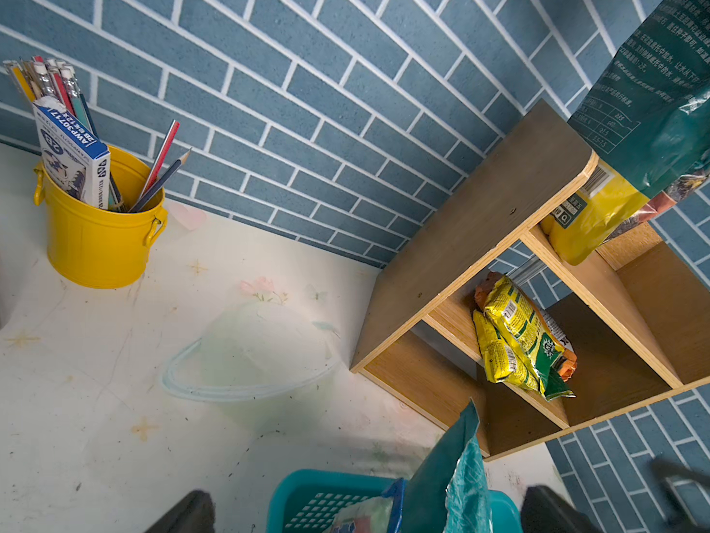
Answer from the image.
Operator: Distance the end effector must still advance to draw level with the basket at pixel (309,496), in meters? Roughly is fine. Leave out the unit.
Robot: 0.14
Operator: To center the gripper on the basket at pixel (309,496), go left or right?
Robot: left
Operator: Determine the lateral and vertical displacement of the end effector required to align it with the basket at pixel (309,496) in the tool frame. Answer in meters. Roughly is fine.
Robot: left by 0.06, down by 0.20
